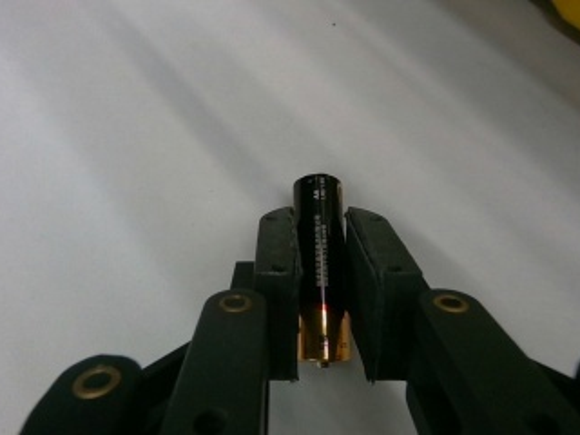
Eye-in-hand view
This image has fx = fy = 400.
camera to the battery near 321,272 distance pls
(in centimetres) 8.8cm
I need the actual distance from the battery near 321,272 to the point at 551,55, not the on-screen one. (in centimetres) 13.0cm
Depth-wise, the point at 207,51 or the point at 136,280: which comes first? the point at 136,280
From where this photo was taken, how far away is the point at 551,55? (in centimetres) 14.7cm
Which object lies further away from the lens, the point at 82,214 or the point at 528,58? the point at 528,58
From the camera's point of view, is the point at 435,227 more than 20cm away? nope
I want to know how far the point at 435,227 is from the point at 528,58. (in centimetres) 8.1cm
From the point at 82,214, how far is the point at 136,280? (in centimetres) 2.8cm
